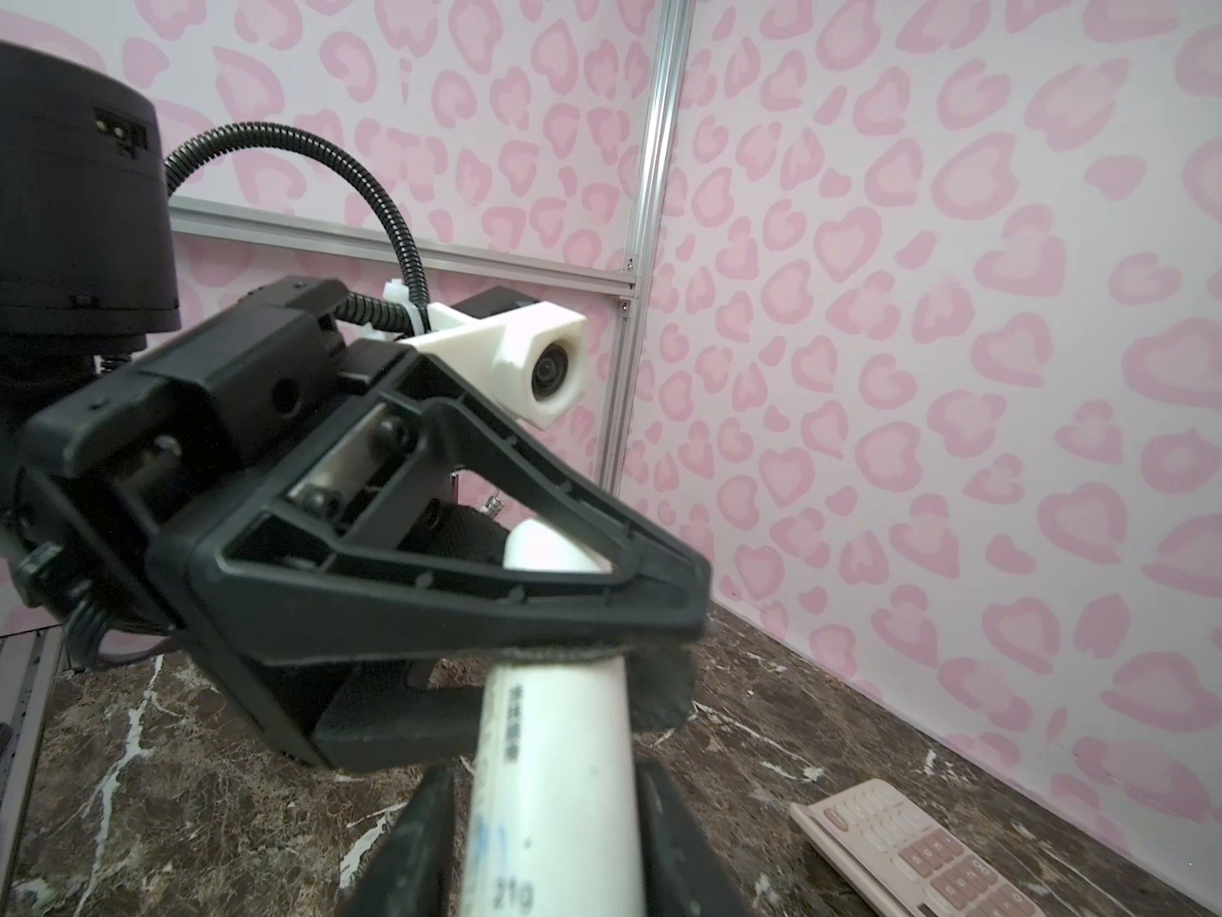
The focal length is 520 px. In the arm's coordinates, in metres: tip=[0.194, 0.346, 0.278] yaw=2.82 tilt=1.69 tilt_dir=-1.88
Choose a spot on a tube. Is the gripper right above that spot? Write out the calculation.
Tube: pixel (551, 738)
Spot straight below the gripper: (536, 754)
Error right in the image ≈ 0.001 m
Error up in the image ≈ -0.011 m, after correcting for the viewing angle (in raw pixels, the point is above the landing spot)
Image right, in the arm's axes = (cos(yaw), sin(yaw)) = (cos(2.82), sin(2.82)) = (-0.949, 0.316)
Image up, in the arm's axes = (-sin(yaw), cos(yaw)) = (-0.316, -0.949)
Move = error right × image right + error up × image up = 0.001 × (-0.949, 0.316) + (-0.011) × (-0.316, -0.949) = (0.003, 0.011) m
Goal = tip + move = (0.194, 0.346) + (0.003, 0.011) = (0.197, 0.357) m
Distance to move = √(0.003² + 0.011²) = 0.011 m
Lined up (within 0.02 m)? 0.011 < 0.02, so yes
